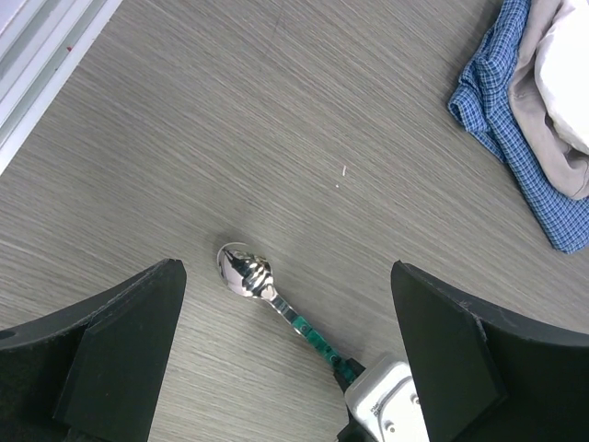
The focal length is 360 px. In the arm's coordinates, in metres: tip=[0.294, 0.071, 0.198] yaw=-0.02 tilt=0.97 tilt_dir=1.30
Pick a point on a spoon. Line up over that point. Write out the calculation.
Spoon: pixel (246, 272)
Where the gripper would land: (222, 253)
Error right in the picture: about 0.019 m
Error up in the picture: about -0.016 m
Picture right, in the arm's axes = (cos(yaw), sin(yaw)) = (cos(-0.02), sin(-0.02)) = (1.000, -0.020)
Picture up, in the arm's axes = (-sin(yaw), cos(yaw)) = (0.020, 1.000)
Move = error right * picture right + error up * picture up = 0.019 * (1.000, -0.020) + (-0.016) * (0.020, 1.000) = (0.019, -0.016) m
New position = tip + move = (0.294, 0.071) + (0.019, -0.016) = (0.313, 0.055) m
Distance to move = sqrt(0.019^2 + (-0.016)^2) = 0.025 m
Lined up before moving (within 0.02 m)? 0.025 >= 0.02, so no
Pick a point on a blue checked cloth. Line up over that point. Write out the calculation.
Blue checked cloth: pixel (479, 105)
Where the gripper would land: (222, 253)
Error right in the picture: about 0.280 m
Error up in the picture: about 0.161 m
Picture right, in the arm's axes = (cos(yaw), sin(yaw)) = (cos(-0.02), sin(-0.02)) = (1.000, -0.020)
Picture up, in the arm's axes = (-sin(yaw), cos(yaw)) = (0.020, 1.000)
Move = error right * picture right + error up * picture up = 0.280 * (1.000, -0.020) + 0.161 * (0.020, 1.000) = (0.283, 0.155) m
New position = tip + move = (0.294, 0.071) + (0.283, 0.155) = (0.577, 0.226) m
Distance to move = sqrt(0.283^2 + 0.155^2) = 0.323 m
Lined up before moving (within 0.02 m)? 0.323 >= 0.02, so no
